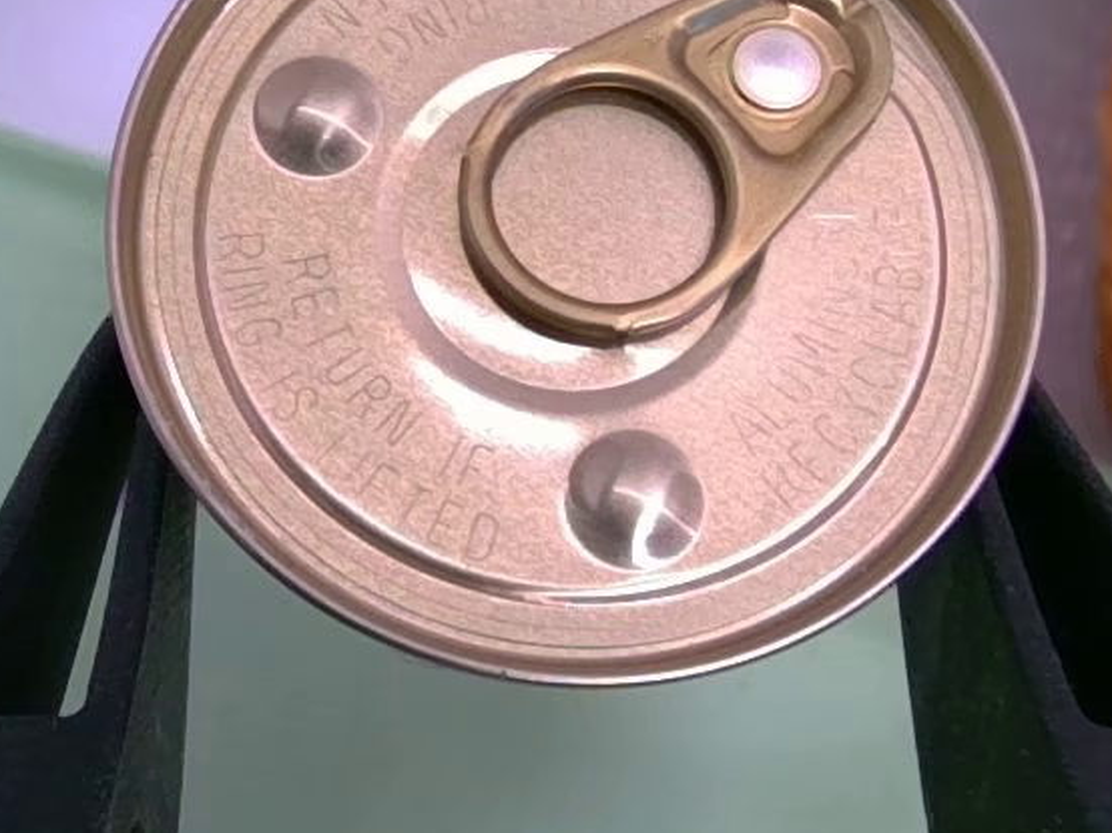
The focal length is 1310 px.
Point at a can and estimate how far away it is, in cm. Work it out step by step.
Location: (577, 235)
Edge pixels: (111, 248), (1042, 248)
Span in pixels = 1042 - 111 = 931 px
True span ~ 7.1 cm
Distance = focal length * true span / span in pixels = 1310 * 7.1 / 931 = 10.0 cm
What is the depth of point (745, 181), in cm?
9.5
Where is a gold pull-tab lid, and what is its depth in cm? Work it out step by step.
Location: (755, 59)
Edge pixels: (481, 276), (882, 23)
Span in pixels = sqrt((882 - 481)**2 + (276 - 23)**2) = 474 px
True span ~ 3.6 cm
Distance = focal length * true span / span in pixels = 1310 * 3.6 / 474 = 9.9 cm
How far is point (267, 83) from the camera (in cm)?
10.0
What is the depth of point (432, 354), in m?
0.095
